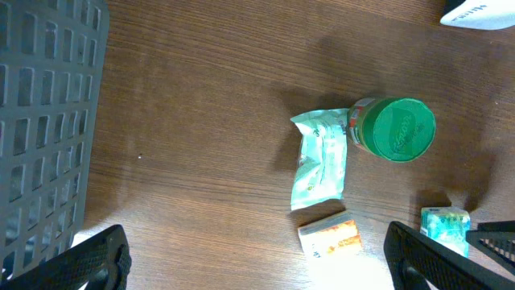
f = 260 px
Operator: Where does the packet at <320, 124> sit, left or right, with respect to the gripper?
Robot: Right.
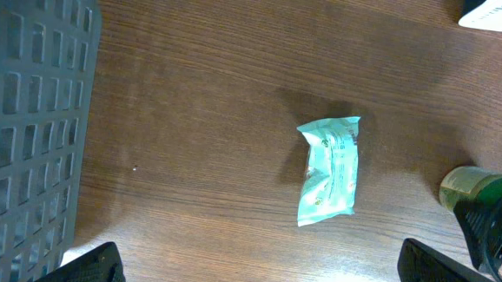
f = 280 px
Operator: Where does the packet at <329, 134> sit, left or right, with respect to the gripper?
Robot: Right.
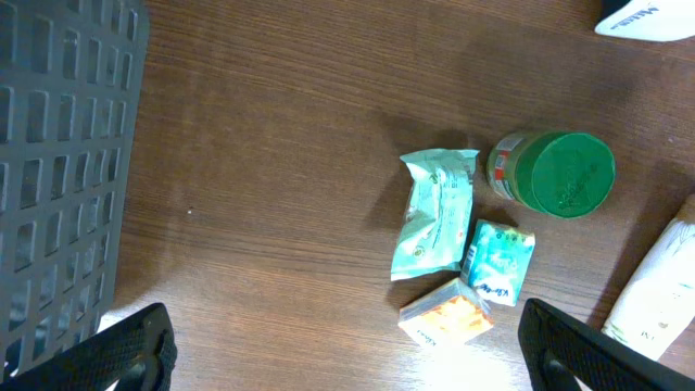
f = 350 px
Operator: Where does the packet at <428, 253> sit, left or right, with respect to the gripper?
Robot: Right.
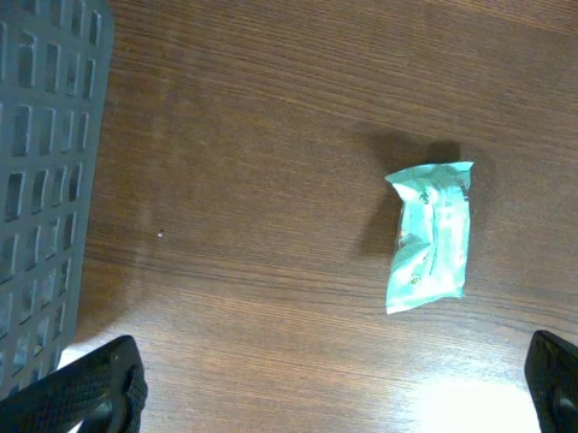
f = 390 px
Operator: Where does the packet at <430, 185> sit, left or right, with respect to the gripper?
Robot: Right.
